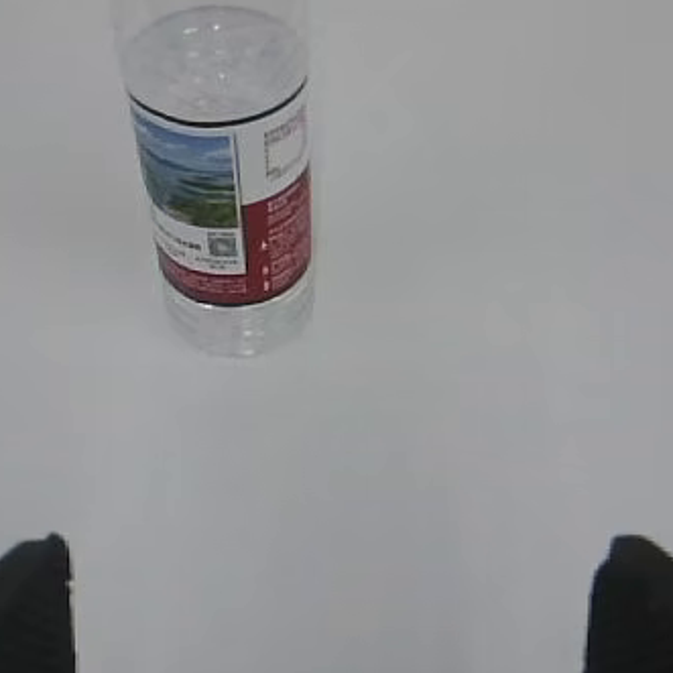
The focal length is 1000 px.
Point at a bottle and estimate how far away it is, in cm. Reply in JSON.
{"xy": [210, 25], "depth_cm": 28.5}
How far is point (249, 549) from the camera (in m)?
0.34
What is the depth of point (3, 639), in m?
0.10
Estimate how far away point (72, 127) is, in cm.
46.5
